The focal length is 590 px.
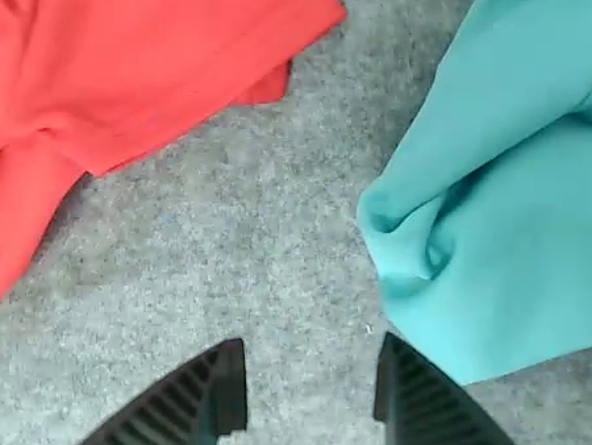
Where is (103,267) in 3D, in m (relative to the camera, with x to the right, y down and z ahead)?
(-0.079, 0.019, 0.241)

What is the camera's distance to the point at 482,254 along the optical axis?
202 millimetres

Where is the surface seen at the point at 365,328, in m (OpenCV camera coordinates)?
(0.027, 0.041, 0.227)

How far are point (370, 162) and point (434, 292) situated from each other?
54 mm

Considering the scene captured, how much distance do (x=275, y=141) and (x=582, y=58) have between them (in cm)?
10.6

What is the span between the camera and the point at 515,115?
0.197 meters

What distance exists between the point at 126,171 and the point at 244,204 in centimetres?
4.9

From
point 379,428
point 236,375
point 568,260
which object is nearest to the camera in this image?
point 236,375

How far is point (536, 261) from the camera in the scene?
0.202 m

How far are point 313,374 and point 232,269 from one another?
0.052 meters

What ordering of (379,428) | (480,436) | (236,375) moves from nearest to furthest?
(480,436)
(236,375)
(379,428)

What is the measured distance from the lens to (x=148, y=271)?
0.238m

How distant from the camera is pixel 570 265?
201 mm

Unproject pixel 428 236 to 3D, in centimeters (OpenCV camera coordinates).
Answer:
(4.5, 0.5, 20.4)

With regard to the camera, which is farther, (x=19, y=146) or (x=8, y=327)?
(x=8, y=327)

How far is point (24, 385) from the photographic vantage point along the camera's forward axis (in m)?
0.250

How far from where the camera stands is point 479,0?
8.10 inches

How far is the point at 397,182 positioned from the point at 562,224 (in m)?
0.058

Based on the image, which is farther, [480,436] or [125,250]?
[125,250]

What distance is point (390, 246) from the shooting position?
7.97 inches

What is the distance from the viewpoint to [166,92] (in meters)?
0.210

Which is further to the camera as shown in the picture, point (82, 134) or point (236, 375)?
point (82, 134)

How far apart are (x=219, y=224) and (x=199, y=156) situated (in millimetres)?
28
